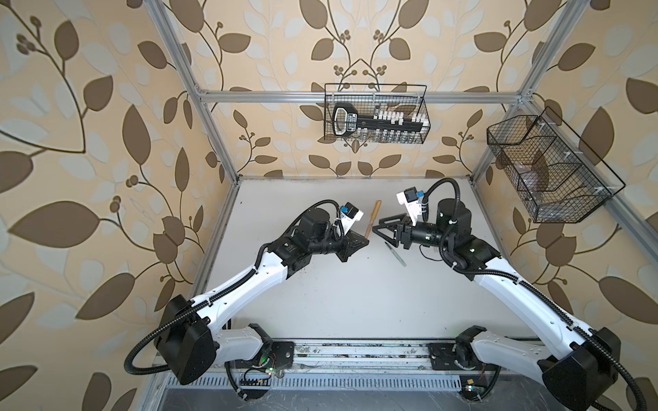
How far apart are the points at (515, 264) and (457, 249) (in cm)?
60.9
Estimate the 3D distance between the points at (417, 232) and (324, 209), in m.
0.235
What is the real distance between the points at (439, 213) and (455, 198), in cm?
5.9
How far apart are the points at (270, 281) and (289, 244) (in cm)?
9.5
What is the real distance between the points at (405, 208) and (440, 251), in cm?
12.9
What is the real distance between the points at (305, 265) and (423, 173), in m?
0.867
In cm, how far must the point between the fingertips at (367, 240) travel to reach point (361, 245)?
2.7
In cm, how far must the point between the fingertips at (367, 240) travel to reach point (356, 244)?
3.3
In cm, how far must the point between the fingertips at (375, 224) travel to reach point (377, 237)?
4.9
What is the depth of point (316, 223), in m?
0.576
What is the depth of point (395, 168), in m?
1.215
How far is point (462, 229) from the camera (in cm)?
54.5
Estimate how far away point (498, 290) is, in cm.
49.0
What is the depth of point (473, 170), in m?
1.221
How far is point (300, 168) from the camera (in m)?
1.220
